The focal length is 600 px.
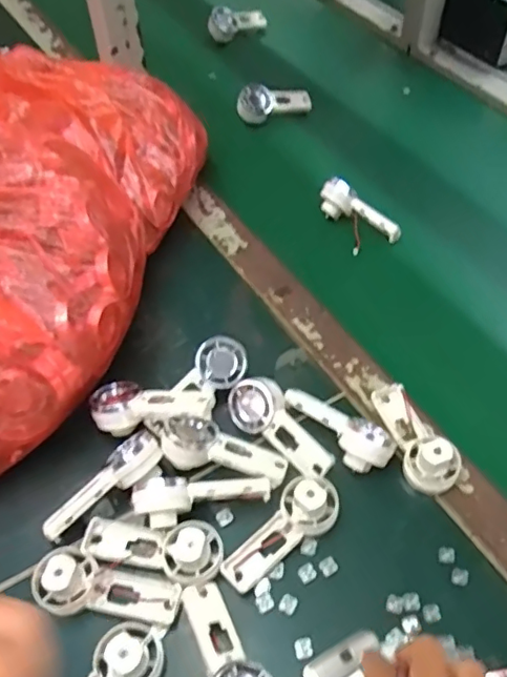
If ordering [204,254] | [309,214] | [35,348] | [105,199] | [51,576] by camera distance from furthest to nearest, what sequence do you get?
[309,214], [204,254], [105,199], [35,348], [51,576]

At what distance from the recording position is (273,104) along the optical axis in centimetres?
74.7

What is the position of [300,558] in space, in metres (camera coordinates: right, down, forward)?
(0.032, 0.149, 0.394)

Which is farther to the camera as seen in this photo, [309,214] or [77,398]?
[309,214]

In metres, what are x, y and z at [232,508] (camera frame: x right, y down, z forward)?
(-0.015, 0.122, 0.424)

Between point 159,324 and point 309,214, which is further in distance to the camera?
point 309,214

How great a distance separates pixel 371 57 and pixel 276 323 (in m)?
1.018

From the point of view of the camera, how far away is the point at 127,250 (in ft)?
1.596

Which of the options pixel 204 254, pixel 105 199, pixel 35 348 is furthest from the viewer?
pixel 204 254

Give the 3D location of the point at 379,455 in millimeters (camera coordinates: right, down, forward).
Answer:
(90, 84, 418)

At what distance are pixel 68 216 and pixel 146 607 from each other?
27.8 cm

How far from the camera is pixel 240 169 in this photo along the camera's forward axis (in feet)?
2.488

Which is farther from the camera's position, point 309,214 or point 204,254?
point 309,214

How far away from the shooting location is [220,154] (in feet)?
2.475

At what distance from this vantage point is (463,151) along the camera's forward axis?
2.692 feet

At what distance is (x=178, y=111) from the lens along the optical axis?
62.4 cm

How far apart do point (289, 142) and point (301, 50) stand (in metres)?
0.713

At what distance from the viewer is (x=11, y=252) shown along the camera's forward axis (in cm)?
44.0

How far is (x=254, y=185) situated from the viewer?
75.9 centimetres

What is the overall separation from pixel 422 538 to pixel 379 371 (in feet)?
0.494

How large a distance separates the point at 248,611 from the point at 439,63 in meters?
0.770

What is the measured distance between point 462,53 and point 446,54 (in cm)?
2.2

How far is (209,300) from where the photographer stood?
553mm
